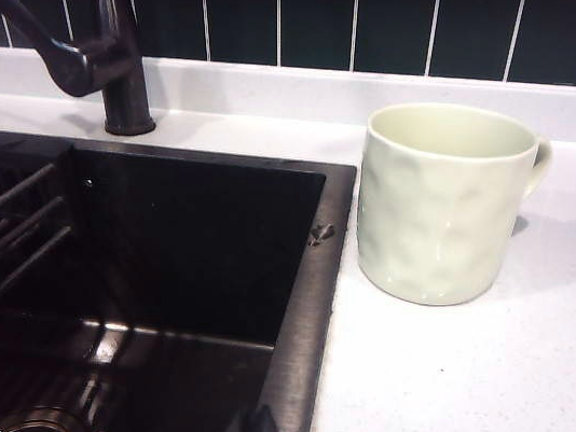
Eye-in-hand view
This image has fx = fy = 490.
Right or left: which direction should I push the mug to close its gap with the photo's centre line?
Left.
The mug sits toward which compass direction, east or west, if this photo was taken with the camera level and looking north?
East.
